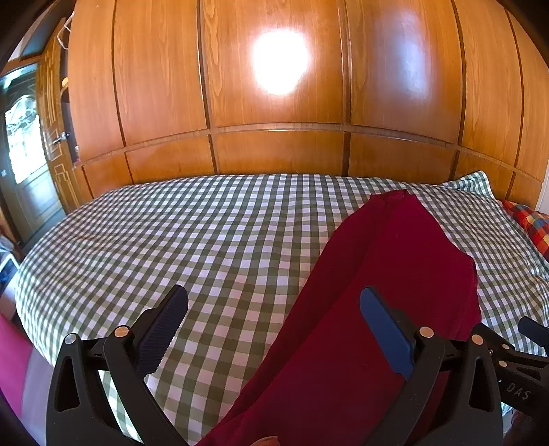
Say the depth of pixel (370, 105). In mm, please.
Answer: 470 mm
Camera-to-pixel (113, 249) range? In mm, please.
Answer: 351 mm
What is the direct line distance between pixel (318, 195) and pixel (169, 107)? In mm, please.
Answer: 558 mm
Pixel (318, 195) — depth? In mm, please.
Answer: 469 mm
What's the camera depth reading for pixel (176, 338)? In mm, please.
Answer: 207 mm
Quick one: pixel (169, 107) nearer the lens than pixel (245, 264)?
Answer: nope
